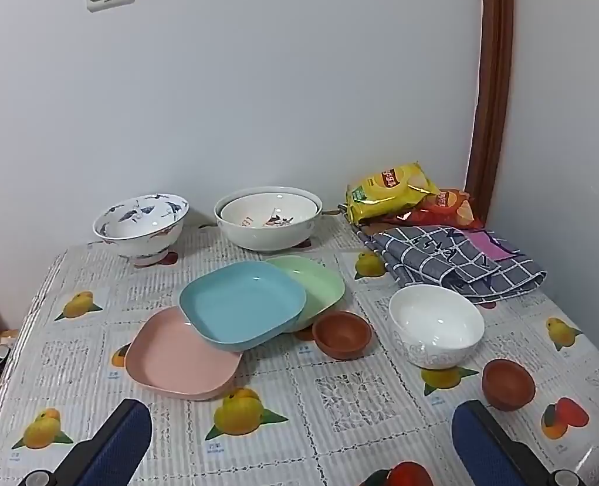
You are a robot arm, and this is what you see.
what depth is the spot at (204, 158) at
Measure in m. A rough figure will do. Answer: 0.69
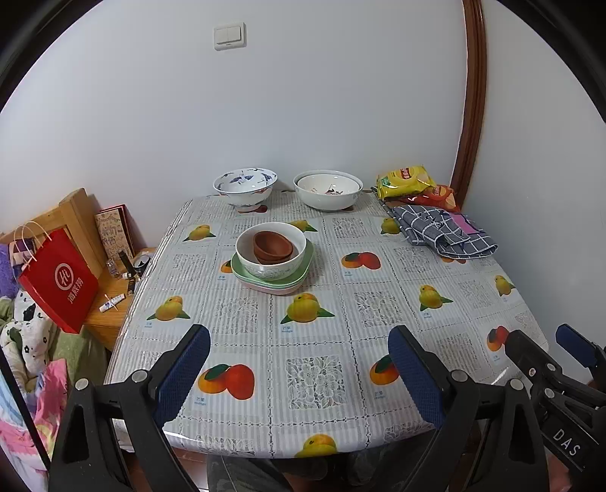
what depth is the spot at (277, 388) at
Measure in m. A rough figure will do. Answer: 0.28
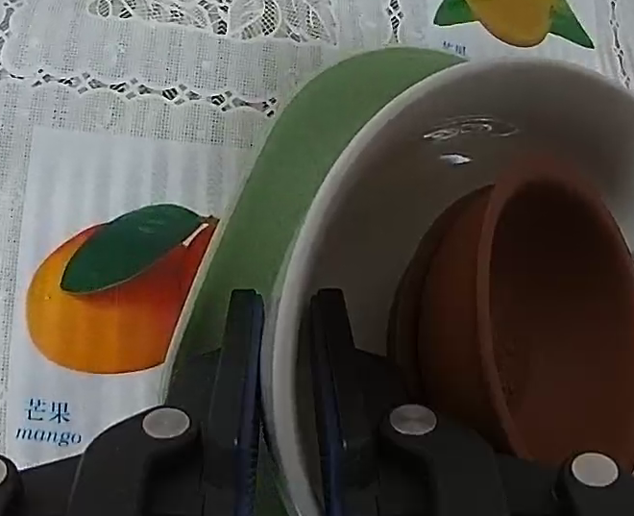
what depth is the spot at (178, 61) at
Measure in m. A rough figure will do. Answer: 0.17
